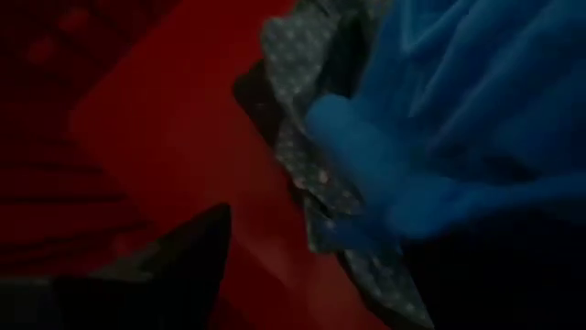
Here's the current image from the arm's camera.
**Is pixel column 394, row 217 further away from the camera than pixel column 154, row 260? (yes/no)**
Yes

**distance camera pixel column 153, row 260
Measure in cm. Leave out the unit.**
6.4

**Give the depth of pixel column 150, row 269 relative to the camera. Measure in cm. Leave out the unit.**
6.0

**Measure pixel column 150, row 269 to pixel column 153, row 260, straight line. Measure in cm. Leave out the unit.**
0.4

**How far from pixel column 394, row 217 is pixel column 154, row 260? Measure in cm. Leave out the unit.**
6.4

